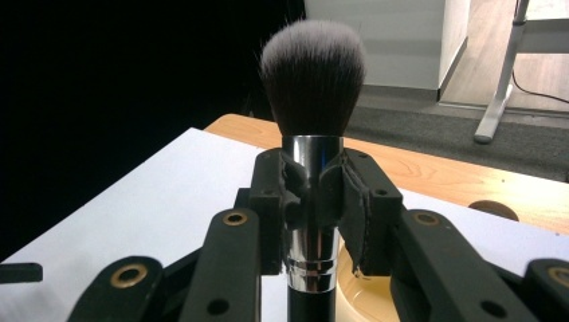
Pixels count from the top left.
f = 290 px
measured depth of the spot at 313,81 (millimetres) = 88
depth offset the spot at 247,167 relative to the clamped brush near 312,101 (millimetres) = 385
more distant: the spot at 62,93 or the spot at 511,134 = spot at 511,134
sensor-to-spot at 133,125 distance (millimetres) = 1080
